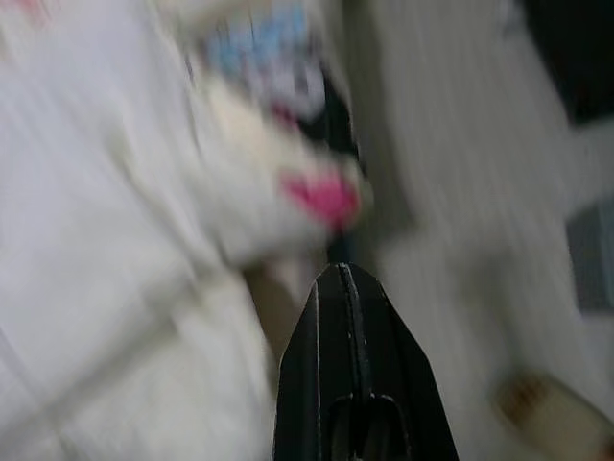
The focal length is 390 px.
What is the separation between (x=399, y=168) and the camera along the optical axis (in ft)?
2.921

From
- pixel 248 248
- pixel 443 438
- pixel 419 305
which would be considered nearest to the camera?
pixel 443 438

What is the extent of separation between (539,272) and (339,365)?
838mm

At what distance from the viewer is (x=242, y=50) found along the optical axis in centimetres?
49.2

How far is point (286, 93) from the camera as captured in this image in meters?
0.470

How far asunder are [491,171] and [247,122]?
0.692m

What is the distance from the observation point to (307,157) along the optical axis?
32.5 centimetres

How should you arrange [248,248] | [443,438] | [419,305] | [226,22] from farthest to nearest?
[419,305]
[226,22]
[248,248]
[443,438]

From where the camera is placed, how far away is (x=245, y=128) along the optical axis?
34.5 cm

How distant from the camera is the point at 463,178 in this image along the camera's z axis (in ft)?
2.834

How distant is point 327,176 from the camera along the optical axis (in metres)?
0.325

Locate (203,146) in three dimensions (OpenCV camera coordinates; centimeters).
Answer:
(-9.4, -7.2, 35.5)

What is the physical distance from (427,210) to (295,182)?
0.595 metres

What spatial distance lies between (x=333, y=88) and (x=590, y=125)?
26.57 inches

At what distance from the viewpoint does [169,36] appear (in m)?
0.407

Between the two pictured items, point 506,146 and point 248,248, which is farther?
point 506,146

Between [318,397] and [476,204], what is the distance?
0.861 meters

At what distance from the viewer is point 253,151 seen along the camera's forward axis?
0.336 m

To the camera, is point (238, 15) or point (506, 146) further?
point (506, 146)

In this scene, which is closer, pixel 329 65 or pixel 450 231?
pixel 329 65

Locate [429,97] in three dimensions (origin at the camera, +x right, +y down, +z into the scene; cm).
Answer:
(29.5, -30.8, 93.7)

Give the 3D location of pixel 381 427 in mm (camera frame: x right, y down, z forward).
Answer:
(13, 35, 67)

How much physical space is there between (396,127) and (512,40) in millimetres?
330
